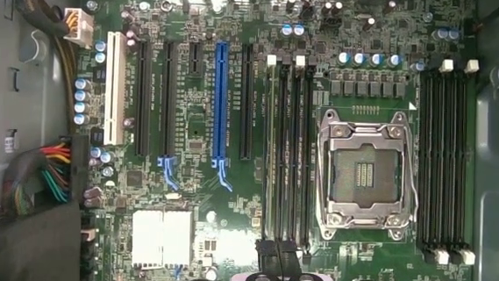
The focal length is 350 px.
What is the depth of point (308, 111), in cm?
27.5
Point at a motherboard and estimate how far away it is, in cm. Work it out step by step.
Location: (307, 119)
Endpoints: (92, 150), (474, 146)
Span in pixels = sqrt((474 - 92)**2 + (150 - 146)**2) = 382 px
True span ~ 30.4 cm
Depth = focal length * true span / span in pixels = 350 * 30.4 / 382 = 27.9 cm
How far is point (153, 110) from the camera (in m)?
0.274
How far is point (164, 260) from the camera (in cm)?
26.4
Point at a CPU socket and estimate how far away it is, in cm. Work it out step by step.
Location: (365, 187)
Endpoints: (366, 228), (368, 123)
Span in pixels = sqrt((368 - 366)**2 + (228 - 123)**2) = 105 px
True span ~ 8.3 cm
Depth = focal length * true span / span in pixels = 350 * 8.3 / 105 = 27.7 cm
